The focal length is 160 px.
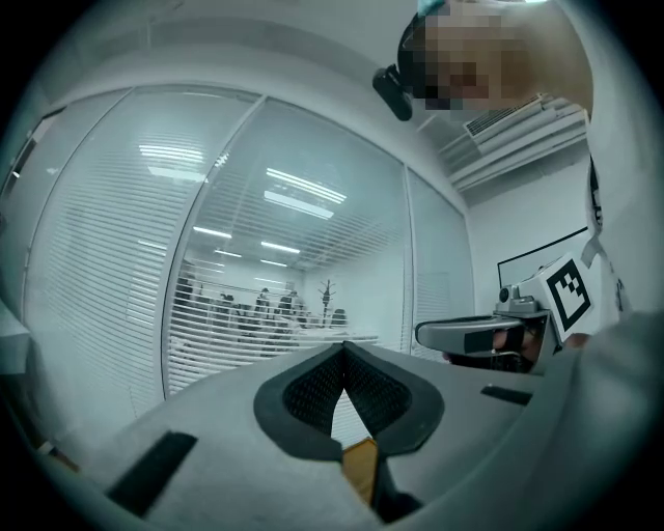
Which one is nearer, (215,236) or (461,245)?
(215,236)

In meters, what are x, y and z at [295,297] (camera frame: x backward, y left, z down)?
(-0.547, 0.148, 0.107)

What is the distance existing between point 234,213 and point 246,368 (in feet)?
1.88

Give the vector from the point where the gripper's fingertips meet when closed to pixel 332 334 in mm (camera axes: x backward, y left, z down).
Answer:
(-478, 24, 212)

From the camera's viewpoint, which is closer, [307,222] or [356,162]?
[307,222]

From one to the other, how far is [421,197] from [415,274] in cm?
65.4

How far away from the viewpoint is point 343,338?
1.993 feet

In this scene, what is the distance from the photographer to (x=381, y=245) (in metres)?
0.78

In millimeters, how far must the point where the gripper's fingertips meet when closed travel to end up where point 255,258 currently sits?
492

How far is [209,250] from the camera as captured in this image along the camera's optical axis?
42.9 centimetres

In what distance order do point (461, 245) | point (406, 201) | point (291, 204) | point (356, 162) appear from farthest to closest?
point (461, 245) → point (406, 201) → point (356, 162) → point (291, 204)

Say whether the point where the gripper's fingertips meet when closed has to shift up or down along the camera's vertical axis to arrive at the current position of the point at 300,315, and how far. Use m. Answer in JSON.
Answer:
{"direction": "down", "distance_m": 0.122}

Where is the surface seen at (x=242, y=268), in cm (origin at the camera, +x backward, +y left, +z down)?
(-47.7, 31.4, 0.3)

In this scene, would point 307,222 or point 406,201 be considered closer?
point 307,222

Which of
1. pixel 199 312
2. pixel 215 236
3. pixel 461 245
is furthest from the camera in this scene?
pixel 461 245

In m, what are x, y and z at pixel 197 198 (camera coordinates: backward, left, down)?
(-0.416, 0.485, -0.241)

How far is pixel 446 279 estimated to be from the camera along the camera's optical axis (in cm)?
103.6

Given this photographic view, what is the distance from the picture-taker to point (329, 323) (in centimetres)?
59.0

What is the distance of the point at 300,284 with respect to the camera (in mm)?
563

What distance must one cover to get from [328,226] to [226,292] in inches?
18.14

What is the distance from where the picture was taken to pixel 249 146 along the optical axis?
1.759 ft

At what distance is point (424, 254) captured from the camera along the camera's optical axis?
3.061 feet

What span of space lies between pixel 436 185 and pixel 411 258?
976mm

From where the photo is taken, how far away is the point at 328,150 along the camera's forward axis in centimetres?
73.1

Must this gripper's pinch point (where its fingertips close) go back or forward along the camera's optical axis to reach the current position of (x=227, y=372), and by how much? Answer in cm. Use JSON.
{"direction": "back", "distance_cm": 4.2}

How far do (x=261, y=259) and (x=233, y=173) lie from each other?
0.37 meters

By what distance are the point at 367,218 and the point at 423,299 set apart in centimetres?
57.2
